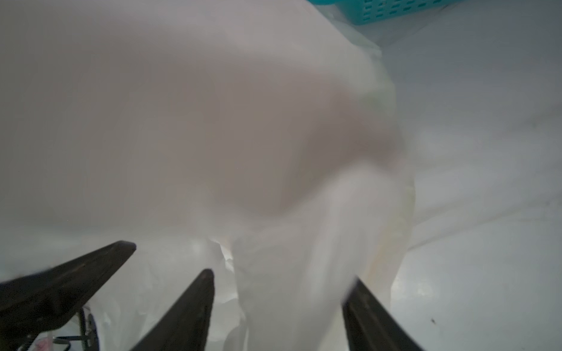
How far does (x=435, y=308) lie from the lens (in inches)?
7.99

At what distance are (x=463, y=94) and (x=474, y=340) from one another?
0.21m

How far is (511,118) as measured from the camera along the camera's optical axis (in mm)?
168

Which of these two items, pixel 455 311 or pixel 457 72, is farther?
pixel 455 311

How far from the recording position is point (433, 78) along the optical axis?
0.18m

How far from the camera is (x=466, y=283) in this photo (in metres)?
0.19

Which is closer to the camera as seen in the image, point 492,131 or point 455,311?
point 492,131

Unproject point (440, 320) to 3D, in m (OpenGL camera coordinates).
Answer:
(0.152, -0.129, -0.203)

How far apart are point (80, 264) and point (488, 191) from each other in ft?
0.97

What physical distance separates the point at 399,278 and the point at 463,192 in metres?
0.10

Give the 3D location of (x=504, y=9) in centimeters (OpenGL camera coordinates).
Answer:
(18.1, 12.5, -16.2)

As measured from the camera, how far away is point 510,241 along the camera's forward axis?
0.18m

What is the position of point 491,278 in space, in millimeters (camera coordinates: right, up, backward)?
(183, -84, -185)

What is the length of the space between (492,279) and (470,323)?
0.04 metres

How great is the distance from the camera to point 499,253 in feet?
0.59

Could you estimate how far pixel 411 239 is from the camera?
204 mm

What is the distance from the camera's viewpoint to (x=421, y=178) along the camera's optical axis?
0.20 metres

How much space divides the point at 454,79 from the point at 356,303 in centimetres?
20.2

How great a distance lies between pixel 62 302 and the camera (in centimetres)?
12.1

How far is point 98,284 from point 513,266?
0.31 metres

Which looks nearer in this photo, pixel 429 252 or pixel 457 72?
pixel 457 72
